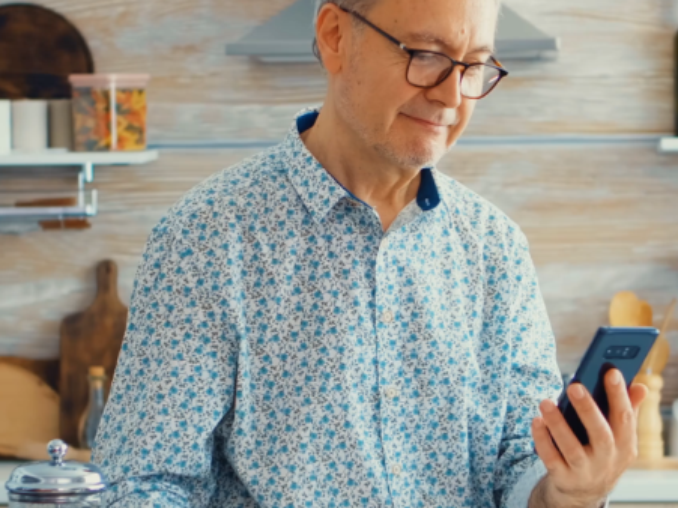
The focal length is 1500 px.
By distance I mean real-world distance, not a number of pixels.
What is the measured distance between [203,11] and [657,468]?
1.45 meters

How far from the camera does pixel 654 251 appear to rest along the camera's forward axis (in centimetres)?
345

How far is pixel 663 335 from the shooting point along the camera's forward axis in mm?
3444

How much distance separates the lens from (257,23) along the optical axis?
3.47m

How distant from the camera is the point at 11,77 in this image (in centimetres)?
348

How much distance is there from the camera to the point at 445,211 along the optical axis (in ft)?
6.25

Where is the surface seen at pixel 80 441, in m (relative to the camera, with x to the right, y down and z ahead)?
(-0.58, 0.42, 3.36)

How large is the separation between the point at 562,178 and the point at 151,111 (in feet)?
3.17

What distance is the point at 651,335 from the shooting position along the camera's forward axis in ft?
4.73

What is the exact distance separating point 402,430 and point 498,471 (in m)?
0.14

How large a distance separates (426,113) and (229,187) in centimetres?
27

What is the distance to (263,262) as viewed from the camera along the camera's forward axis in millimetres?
1803

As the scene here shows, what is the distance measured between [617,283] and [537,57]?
1.80 feet

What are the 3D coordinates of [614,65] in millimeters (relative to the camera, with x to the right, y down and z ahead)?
(630, -432, 3434)

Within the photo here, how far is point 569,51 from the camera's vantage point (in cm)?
343

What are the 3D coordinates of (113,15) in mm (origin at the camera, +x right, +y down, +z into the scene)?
(-527, -556, 3492)

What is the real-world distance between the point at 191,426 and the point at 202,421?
1 centimetres

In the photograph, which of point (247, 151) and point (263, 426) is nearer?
point (263, 426)

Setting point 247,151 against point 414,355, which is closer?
point 414,355

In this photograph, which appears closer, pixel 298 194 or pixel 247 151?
pixel 298 194

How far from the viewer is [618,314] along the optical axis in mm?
3369
